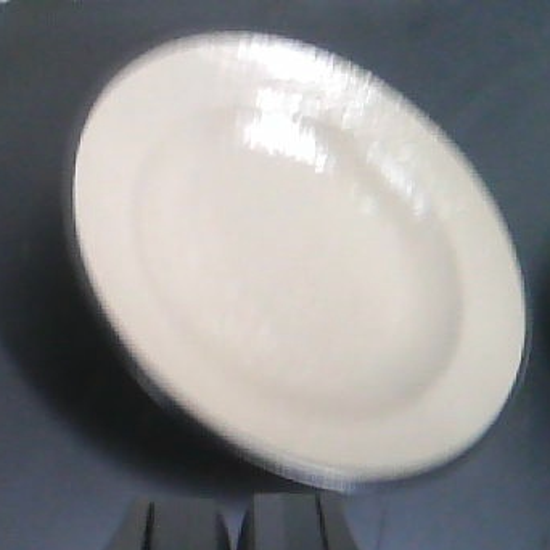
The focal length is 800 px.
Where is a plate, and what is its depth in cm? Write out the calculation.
Position in the image: (295, 258)
Edge pixels: (90, 112), (504, 401)
Size in pixels = √((504 − 90)² + (401 − 112)²) = 505 px
Actual size ≈ 21.0 cm
Depth = focal length × actual size / size in pixels = 800 × 21.0 / 505 = 33.3 cm
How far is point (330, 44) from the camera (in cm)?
50.1
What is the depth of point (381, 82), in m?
0.50
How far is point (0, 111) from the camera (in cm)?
38.2
